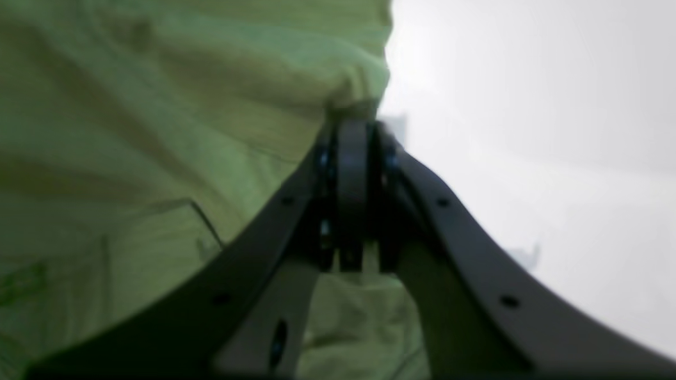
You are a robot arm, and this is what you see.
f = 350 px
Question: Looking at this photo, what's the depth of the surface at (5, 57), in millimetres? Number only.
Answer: 166

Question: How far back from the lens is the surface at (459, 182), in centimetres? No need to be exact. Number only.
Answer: 19

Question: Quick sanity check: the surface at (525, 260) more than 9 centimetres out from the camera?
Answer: yes

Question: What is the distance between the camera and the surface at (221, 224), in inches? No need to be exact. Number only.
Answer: 7

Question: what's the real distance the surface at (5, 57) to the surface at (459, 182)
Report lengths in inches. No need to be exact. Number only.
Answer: 9

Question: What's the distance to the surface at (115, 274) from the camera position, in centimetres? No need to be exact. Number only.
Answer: 18

